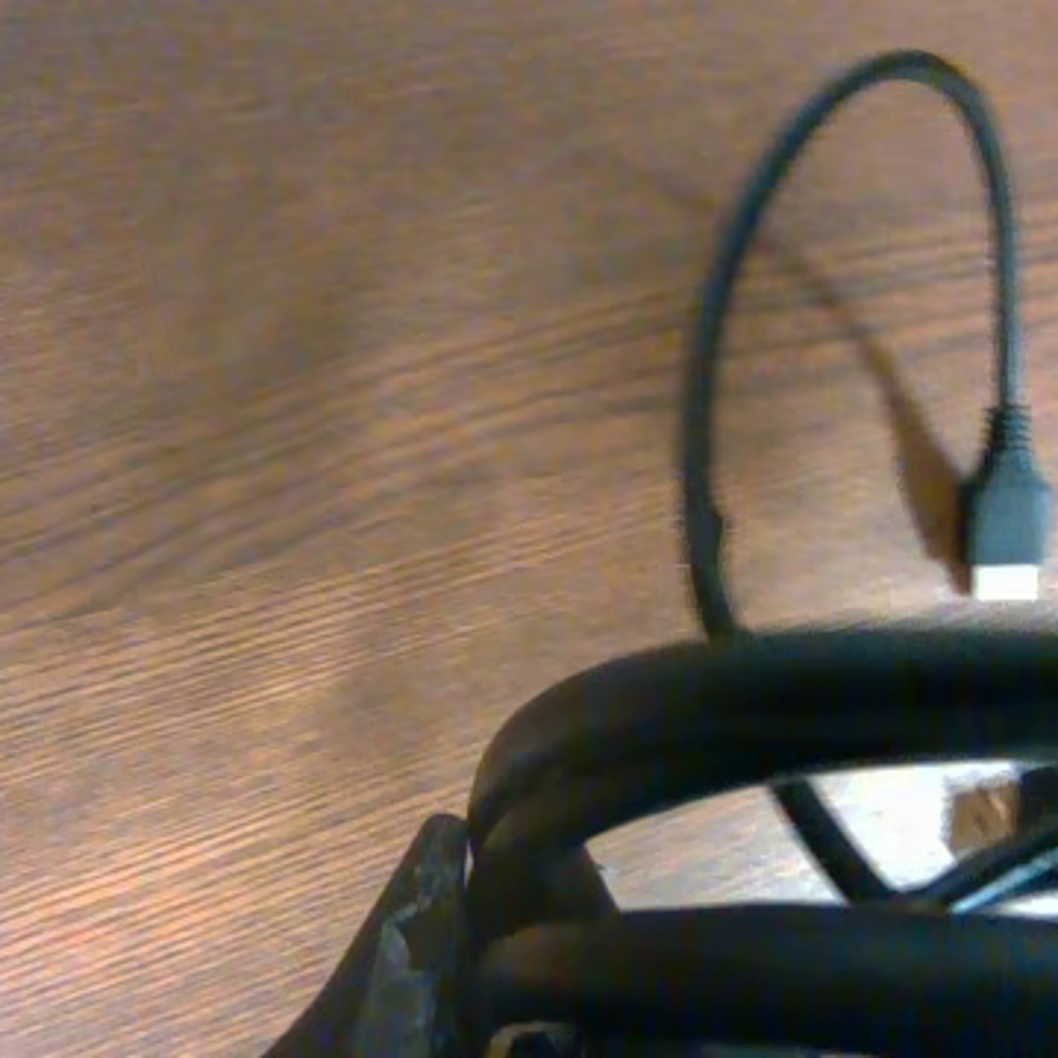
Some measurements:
Q: What's the actual width across the plug at column 1006, row 489 (centimetres)?
A: 2.3 cm.
Q: Tell me the distance from the camera to the plug at column 1006, row 489. [centimetres]
A: 25.9 cm.
Q: The plug at column 1006, row 489, length end to end (centimetres)?
A: 5.4 cm.
